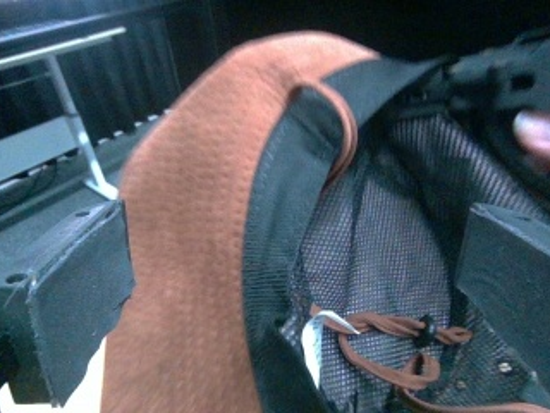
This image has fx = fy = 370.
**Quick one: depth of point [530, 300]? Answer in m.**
0.08

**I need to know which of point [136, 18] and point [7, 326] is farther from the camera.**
point [136, 18]

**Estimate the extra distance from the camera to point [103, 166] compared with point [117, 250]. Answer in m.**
1.94

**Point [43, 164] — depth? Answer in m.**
1.99

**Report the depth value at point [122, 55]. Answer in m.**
2.18

